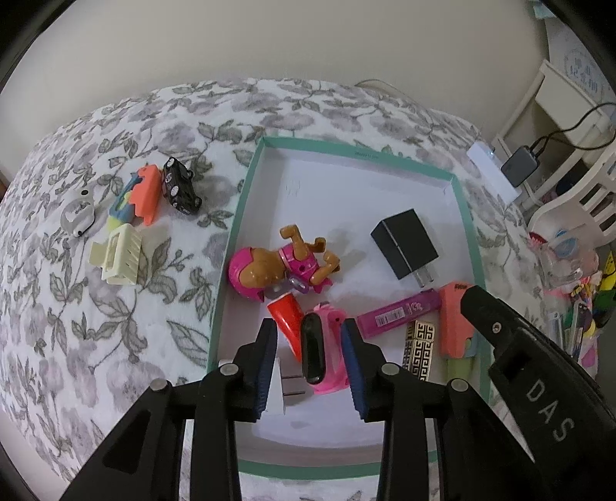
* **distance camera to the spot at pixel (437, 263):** 21.6 cm.
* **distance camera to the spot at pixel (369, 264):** 20.7 cm.
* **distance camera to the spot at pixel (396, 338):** 18.4 cm.
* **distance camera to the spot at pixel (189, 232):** 20.6 cm.
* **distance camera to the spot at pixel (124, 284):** 17.6 cm.
